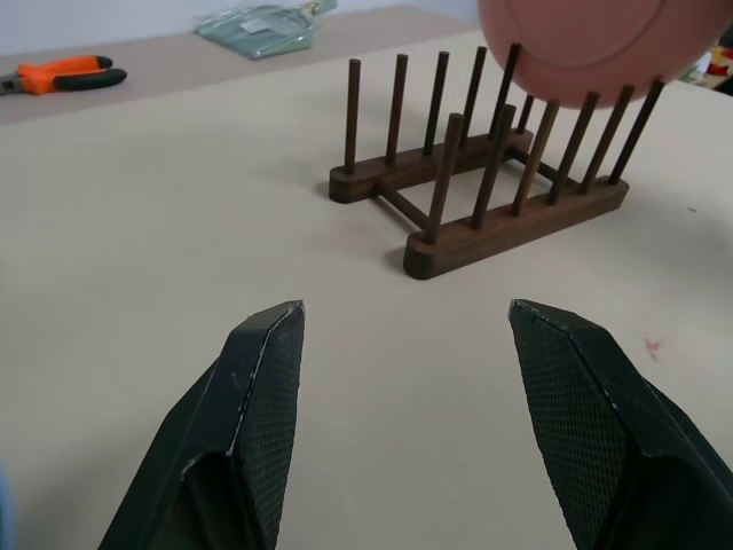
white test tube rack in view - false
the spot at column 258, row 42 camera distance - 567 millimeters
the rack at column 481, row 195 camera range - 263 millimeters
